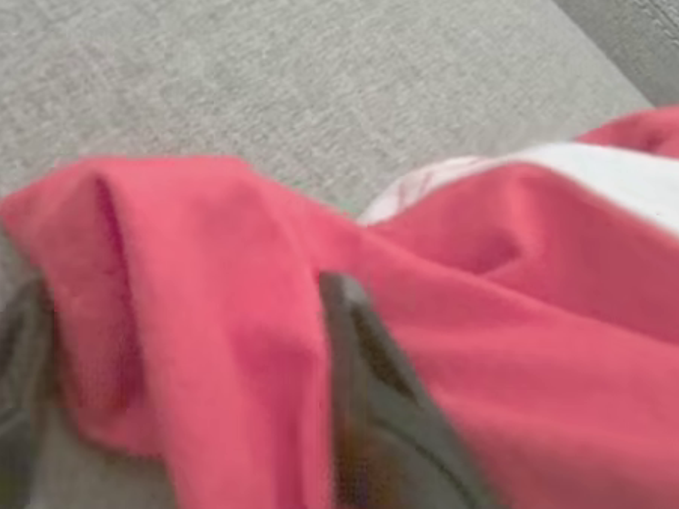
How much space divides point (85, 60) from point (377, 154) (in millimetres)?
59

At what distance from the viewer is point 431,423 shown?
0.086 meters

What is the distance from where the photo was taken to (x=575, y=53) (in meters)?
0.221

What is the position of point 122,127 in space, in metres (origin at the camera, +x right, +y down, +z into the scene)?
(-0.035, -0.021, 0.117)

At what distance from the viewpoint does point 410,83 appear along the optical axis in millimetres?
168

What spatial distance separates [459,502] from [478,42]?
0.141 m

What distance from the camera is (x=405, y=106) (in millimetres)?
162

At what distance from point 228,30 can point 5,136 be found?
0.177 feet

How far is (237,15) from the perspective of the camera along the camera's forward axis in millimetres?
146

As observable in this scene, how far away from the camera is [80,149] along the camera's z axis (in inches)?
4.36

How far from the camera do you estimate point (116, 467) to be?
0.093 m

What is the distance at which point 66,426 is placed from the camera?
91 millimetres

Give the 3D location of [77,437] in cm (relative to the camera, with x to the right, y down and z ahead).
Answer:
(-3.3, 2.4, 9.1)

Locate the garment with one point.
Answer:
[566,362]
